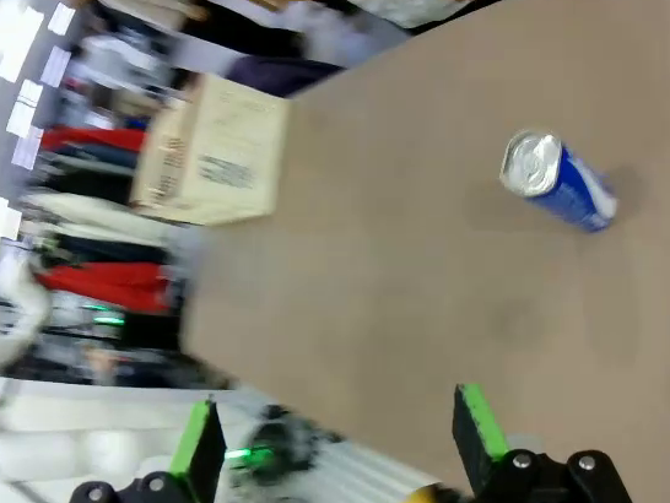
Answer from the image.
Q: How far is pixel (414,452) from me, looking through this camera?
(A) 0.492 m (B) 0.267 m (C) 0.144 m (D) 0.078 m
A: A
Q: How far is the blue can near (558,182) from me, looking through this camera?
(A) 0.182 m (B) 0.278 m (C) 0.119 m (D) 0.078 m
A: B
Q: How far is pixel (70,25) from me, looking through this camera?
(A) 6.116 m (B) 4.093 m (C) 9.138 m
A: B
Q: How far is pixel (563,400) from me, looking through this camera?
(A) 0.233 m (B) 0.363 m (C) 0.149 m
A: B
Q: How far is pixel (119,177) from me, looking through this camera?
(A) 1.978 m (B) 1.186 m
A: A
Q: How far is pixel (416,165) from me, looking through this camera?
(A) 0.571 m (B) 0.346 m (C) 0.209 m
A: A
